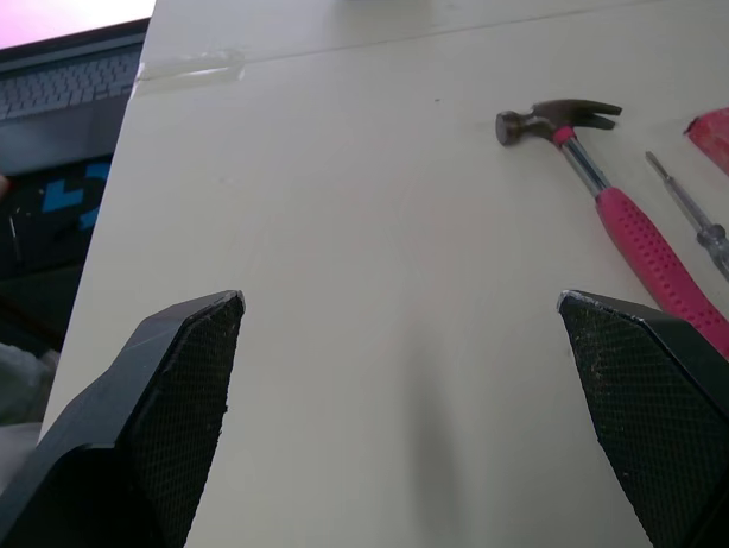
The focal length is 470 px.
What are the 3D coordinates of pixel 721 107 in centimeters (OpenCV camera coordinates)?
(22.2, -10.4, 28.9)

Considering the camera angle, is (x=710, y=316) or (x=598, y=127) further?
(x=598, y=127)

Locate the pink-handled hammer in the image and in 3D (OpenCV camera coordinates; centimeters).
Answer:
(620, 205), at (13.4, -3.6, 24.4)

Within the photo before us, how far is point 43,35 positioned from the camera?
68.6cm

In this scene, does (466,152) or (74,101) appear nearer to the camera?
(466,152)

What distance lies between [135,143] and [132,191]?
50mm

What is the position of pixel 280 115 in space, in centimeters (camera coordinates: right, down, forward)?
(-5.9, -11.2, 32.9)

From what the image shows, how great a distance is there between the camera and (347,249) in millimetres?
260

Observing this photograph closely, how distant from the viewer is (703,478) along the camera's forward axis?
6.2cm

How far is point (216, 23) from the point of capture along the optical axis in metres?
0.40

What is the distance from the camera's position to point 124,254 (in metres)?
0.28

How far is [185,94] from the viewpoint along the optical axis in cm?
35.5

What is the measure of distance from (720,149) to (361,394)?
0.812 feet

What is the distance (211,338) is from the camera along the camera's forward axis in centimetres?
8.3

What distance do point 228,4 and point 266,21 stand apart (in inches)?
2.07

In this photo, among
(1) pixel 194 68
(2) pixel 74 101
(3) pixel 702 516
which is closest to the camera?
(3) pixel 702 516

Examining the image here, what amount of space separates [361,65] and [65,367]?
0.28 m

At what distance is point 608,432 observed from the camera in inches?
3.31
